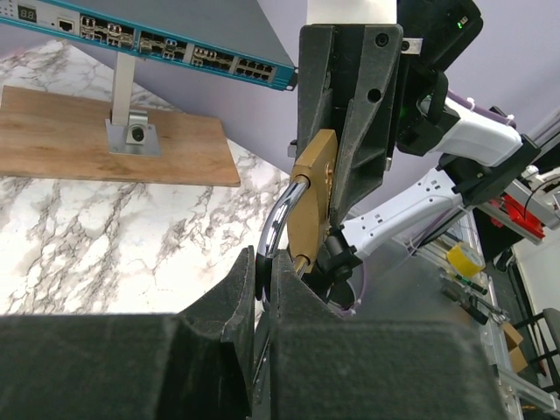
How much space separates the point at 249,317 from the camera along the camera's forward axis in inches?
3.05

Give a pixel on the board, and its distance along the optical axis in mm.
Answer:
(52,131), 632 mm

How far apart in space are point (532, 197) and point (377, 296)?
1.264 feet

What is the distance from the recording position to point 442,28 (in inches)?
10.04

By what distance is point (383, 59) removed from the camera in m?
0.20

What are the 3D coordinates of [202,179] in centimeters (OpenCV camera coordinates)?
(-17.0, -7.3, 72.9)

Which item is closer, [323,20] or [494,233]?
[323,20]

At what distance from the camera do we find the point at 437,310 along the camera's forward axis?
823 millimetres

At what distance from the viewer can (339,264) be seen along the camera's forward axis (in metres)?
0.59

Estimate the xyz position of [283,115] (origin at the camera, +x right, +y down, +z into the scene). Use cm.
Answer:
(0.4, -24.0, 82.9)

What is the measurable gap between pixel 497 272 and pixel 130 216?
2.88 metres

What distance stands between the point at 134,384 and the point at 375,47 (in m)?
0.21

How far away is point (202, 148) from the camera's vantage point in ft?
2.58

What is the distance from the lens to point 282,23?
2.324 ft

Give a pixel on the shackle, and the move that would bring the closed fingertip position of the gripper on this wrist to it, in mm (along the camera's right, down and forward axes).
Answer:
[278, 220], offset (5, -16, -4)

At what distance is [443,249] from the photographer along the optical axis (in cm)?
99.6

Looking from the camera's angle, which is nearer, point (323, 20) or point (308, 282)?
point (323, 20)

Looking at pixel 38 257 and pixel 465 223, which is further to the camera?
pixel 465 223

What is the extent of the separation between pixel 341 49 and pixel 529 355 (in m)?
2.73
